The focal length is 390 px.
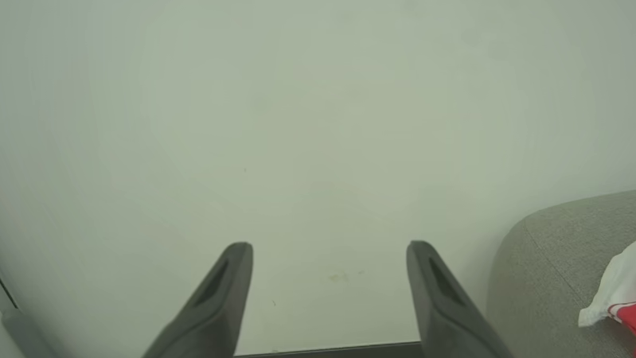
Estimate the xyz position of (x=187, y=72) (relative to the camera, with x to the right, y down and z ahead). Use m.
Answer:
(-0.188, -0.151, 0.604)

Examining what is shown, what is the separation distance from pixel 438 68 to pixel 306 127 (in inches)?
8.13

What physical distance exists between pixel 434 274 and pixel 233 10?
21.77 inches

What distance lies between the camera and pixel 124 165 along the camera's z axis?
66.9 centimetres

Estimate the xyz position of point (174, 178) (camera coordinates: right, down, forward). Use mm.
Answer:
(-236, 1, 664)

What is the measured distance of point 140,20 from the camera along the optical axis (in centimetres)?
58.9

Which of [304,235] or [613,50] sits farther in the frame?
[304,235]

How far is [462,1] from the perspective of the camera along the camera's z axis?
20.60 inches

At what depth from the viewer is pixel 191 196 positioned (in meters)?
0.670

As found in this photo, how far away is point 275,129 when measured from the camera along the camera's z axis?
0.614 m

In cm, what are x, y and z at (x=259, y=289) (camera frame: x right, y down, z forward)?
(-11.2, 20.9, 71.9)

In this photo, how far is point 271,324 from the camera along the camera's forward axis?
2.440 feet

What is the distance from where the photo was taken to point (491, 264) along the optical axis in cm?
63.5

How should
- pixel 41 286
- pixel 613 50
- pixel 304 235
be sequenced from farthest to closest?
pixel 41 286, pixel 304 235, pixel 613 50

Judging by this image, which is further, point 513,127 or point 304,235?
point 304,235

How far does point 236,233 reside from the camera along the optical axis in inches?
26.85

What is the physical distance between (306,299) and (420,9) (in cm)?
50.6

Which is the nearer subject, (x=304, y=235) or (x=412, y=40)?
(x=412, y=40)

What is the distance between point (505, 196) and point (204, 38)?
0.502m

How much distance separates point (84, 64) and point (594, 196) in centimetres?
76.3

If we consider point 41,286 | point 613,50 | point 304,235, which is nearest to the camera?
point 613,50

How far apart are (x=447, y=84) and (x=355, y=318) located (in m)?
0.443

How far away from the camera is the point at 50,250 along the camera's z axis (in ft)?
2.448
